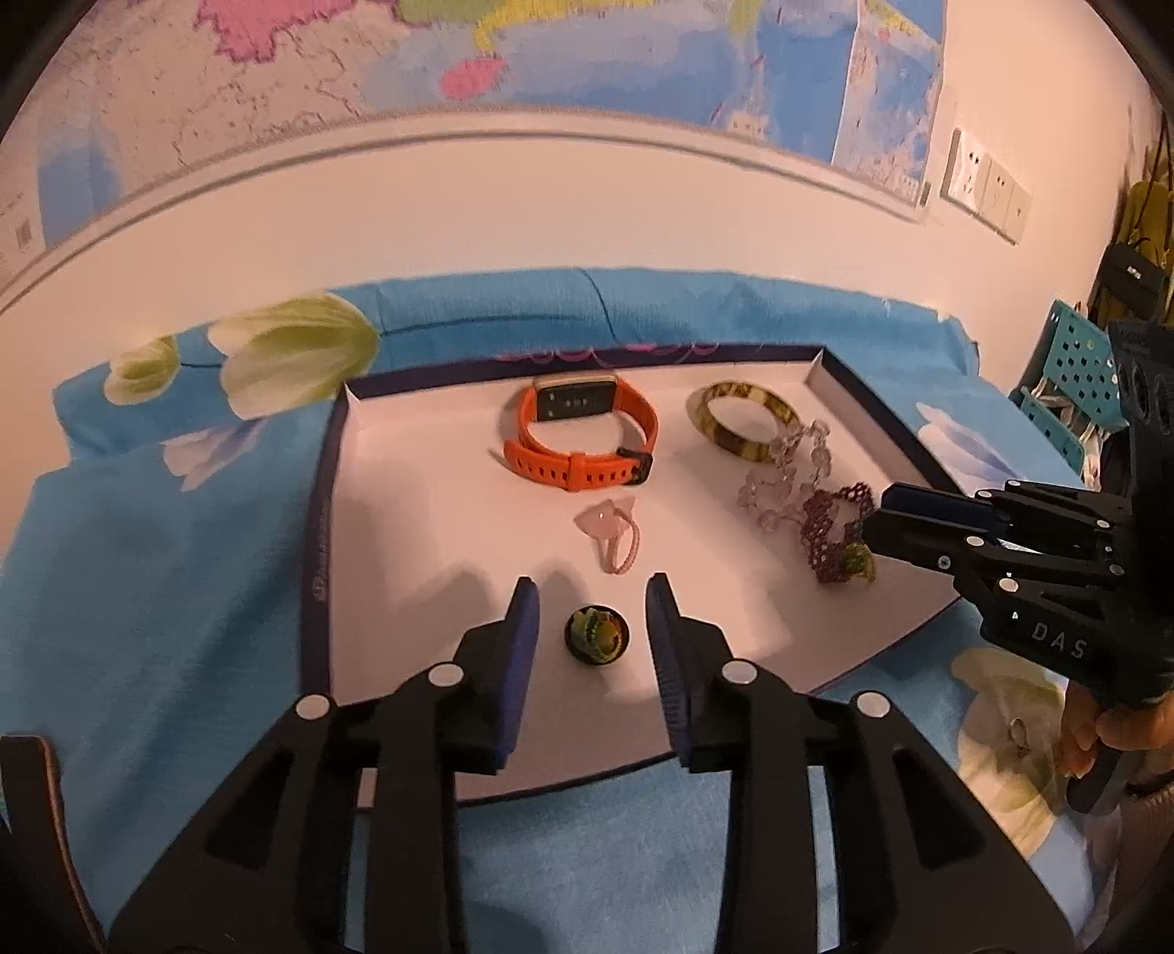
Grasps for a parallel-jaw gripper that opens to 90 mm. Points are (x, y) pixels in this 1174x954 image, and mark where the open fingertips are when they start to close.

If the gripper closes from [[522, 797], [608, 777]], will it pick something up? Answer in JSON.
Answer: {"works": false, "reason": "too_narrow"}

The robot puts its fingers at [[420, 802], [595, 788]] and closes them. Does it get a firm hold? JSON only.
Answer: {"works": false, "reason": "finger_hits_object"}

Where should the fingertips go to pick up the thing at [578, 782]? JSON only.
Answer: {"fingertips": [[554, 749], [577, 827]]}

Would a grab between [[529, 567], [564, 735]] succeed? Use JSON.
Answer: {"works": false, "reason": "misses"}

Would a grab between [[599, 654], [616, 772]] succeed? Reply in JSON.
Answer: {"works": false, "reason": "finger_hits_object"}

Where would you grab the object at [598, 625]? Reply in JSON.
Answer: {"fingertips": [[568, 588], [632, 689]]}

